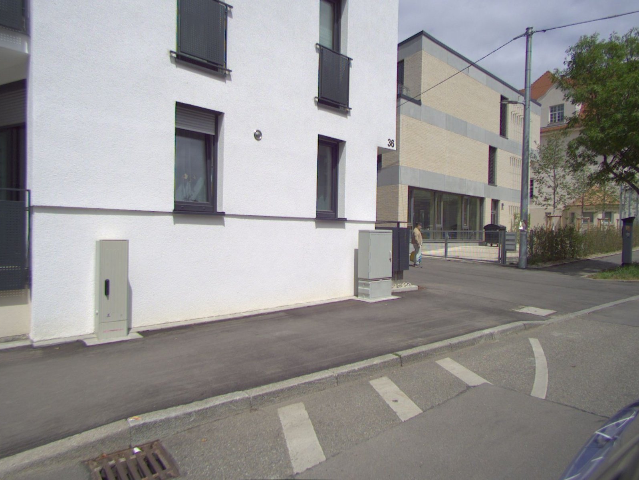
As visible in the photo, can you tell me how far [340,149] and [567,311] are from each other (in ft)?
17.4

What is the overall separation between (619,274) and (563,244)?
208 inches

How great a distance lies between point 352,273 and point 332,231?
1.06 m

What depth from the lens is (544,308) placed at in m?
8.17

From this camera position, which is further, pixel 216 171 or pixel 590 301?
pixel 590 301

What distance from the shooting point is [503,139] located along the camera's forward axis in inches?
1160

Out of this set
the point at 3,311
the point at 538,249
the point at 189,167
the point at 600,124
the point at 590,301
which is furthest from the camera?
the point at 538,249

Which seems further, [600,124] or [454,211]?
[454,211]

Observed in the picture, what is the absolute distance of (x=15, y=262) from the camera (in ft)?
16.7

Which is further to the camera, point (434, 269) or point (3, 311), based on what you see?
point (434, 269)

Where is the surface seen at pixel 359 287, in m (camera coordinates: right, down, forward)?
(0.83, 0.95, 8.46)

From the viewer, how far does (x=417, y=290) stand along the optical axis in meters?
9.60

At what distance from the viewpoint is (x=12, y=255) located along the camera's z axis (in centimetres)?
440

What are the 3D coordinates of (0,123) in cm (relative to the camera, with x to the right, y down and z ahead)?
(-453, -158, 527)

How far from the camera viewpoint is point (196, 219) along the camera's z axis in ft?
19.5

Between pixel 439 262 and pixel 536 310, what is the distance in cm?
886

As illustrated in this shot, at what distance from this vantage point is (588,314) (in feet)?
25.4

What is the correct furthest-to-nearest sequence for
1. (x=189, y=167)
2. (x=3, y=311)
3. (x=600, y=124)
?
(x=600, y=124) → (x=189, y=167) → (x=3, y=311)

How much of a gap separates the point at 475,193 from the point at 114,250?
2603 centimetres

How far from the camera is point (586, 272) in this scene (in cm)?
1431

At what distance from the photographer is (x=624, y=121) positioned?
1255 centimetres

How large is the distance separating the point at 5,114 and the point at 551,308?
978 centimetres

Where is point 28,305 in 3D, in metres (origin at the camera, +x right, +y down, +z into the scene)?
(-3.56, 0.77, 4.61)
